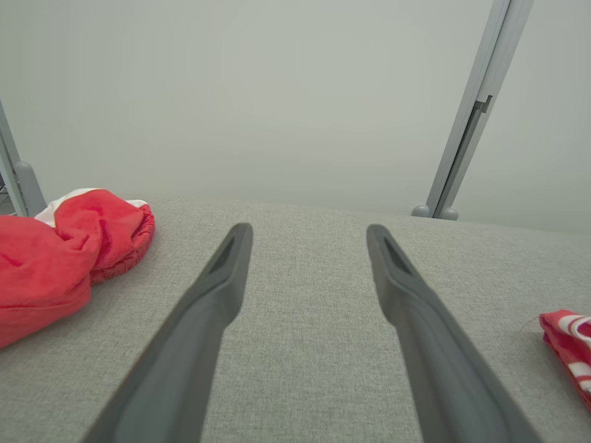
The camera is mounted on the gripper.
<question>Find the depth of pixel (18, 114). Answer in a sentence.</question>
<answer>From the viewpoint of this photo, pixel (18, 114) is 67.4 cm away.</answer>
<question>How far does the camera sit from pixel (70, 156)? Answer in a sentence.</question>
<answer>The distance from the camera to pixel (70, 156) comes out to 71.8 cm.</answer>
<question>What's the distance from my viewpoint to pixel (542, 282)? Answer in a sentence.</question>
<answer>Pixel (542, 282) appears at a camera distance of 29.0 cm.</answer>
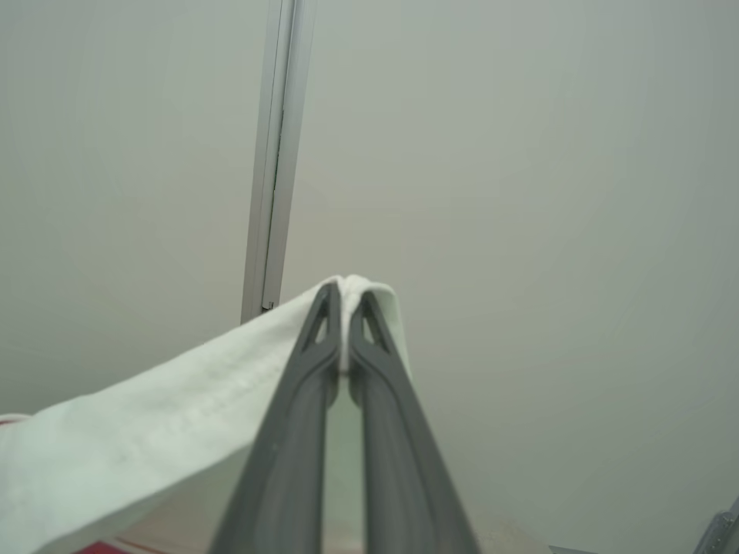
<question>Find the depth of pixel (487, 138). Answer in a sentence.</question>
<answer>From the viewpoint of this photo, pixel (487, 138) is 59.5 cm away.</answer>
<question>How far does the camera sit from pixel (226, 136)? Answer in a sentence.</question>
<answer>The distance from the camera to pixel (226, 136) comes out to 59.4 cm.</answer>
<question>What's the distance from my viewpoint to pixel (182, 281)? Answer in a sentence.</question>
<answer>Pixel (182, 281) appears at a camera distance of 65.6 cm.</answer>
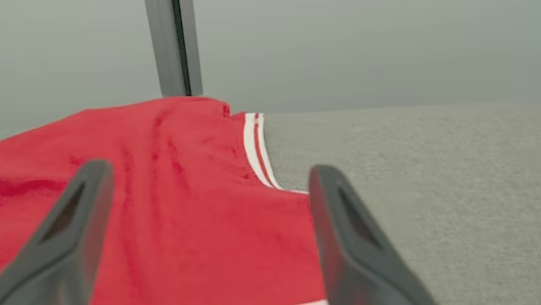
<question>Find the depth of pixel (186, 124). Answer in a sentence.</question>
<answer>From the viewpoint of this photo, pixel (186, 124) is 40.1 cm away.</answer>
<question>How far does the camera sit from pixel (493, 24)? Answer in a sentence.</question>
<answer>The distance from the camera to pixel (493, 24) comes out to 67.7 cm.</answer>
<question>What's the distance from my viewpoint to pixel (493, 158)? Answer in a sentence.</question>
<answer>Pixel (493, 158) appears at a camera distance of 37.8 cm.</answer>
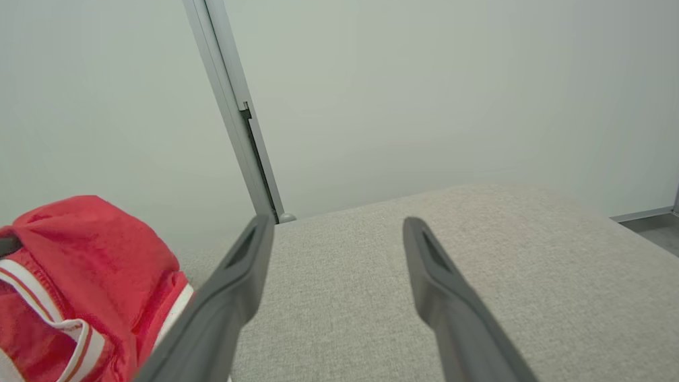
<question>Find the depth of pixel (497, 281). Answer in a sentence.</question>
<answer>From the viewpoint of this photo, pixel (497, 281) is 26.9 cm away.</answer>
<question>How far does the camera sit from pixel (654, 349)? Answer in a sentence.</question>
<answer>The distance from the camera to pixel (654, 349) comes out to 19.3 cm.</answer>
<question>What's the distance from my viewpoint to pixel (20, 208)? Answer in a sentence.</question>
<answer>Pixel (20, 208) appears at a camera distance of 70.7 cm.</answer>
